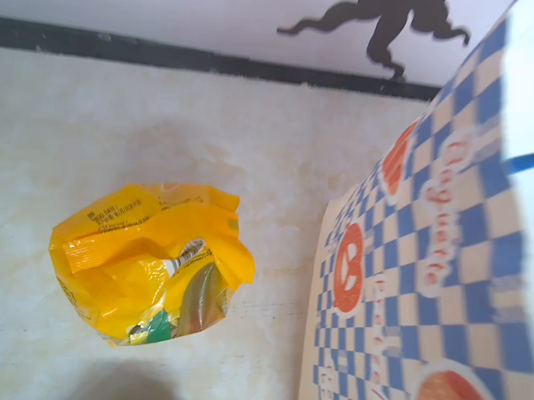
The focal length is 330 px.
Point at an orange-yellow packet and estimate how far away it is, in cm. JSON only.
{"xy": [151, 256], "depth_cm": 20.2}
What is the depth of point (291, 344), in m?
0.336
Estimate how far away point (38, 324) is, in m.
0.284
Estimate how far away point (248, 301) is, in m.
0.334
